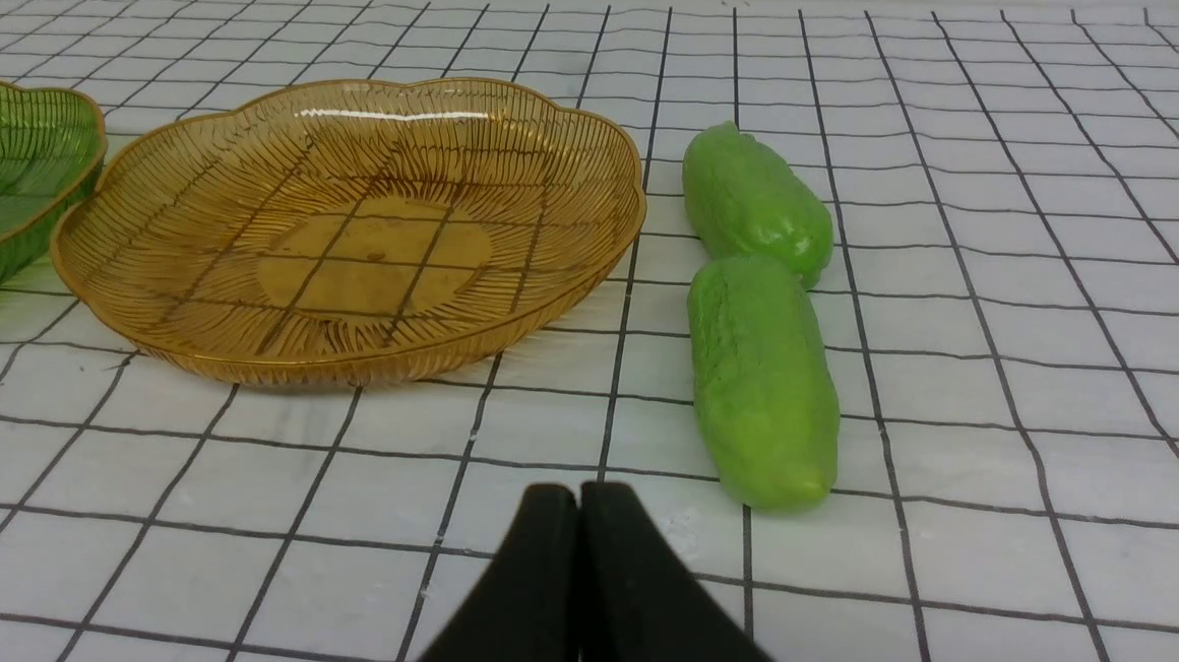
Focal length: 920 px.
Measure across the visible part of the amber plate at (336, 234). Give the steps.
Real size: about 24.2 cm
Edges: (53, 237), (639, 227)
Size in pixels = sqrt((639 - 53)^2 + (237 - 227)^2) = 586 px
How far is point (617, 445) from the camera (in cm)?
32.7
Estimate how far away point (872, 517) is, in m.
0.298
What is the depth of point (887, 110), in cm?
55.2
